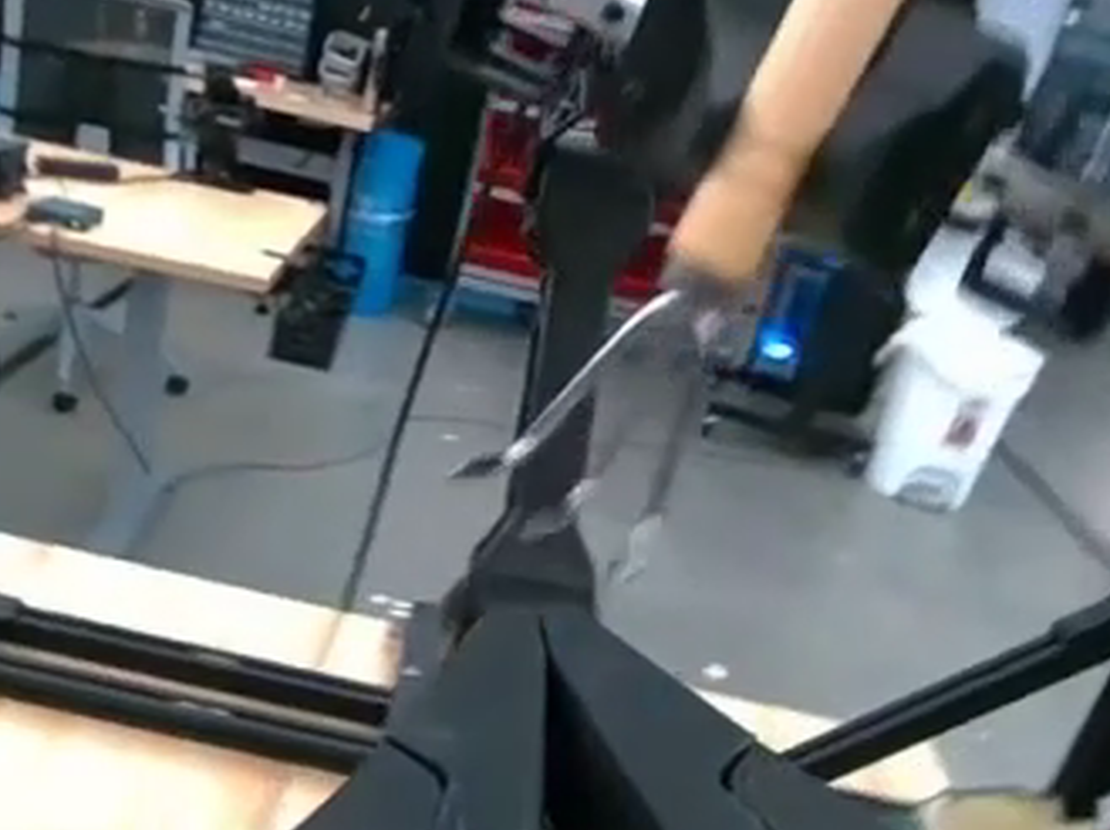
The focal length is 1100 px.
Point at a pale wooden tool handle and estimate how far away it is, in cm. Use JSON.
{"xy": [831, 25], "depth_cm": 19.4}
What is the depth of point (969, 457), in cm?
373.9
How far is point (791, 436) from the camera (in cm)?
414.9
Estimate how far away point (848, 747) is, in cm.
66.0
